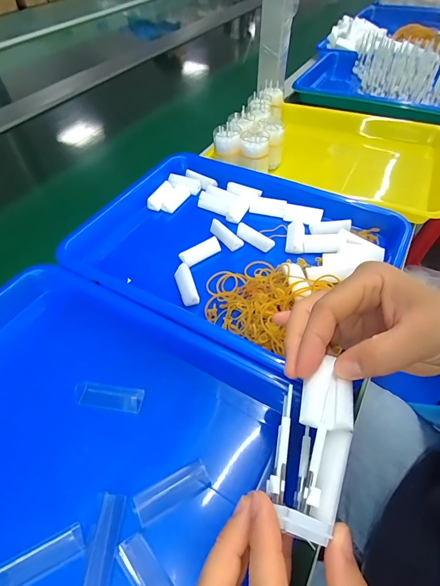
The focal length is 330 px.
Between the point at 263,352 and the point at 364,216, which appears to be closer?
the point at 263,352

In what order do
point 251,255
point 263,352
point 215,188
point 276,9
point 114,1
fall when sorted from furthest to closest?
point 114,1, point 276,9, point 215,188, point 251,255, point 263,352

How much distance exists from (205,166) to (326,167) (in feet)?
0.971

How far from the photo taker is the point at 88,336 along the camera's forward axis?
0.318 metres

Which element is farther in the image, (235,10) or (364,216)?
(235,10)

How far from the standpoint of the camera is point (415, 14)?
113.4 centimetres

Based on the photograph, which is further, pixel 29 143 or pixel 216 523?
pixel 29 143

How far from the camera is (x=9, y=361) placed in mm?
315

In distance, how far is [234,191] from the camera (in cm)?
42.8

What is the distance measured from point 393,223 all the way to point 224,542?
35.4 centimetres

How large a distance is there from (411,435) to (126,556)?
337 millimetres

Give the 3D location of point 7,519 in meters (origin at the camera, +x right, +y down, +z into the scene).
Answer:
(-0.156, 0.166, 0.243)

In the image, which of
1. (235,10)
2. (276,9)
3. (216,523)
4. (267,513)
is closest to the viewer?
(267,513)

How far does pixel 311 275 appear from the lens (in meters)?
0.339

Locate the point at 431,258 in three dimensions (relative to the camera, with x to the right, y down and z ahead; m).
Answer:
(0.884, -0.145, 1.386)

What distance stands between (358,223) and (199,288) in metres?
0.209

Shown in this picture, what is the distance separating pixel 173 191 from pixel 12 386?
0.290m

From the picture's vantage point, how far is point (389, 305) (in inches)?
7.74

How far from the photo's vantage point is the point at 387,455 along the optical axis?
1.263ft

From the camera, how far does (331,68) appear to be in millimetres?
761

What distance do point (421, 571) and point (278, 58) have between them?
700mm

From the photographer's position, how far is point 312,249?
0.366 metres

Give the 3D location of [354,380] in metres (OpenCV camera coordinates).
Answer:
(0.078, 0.050, 0.192)
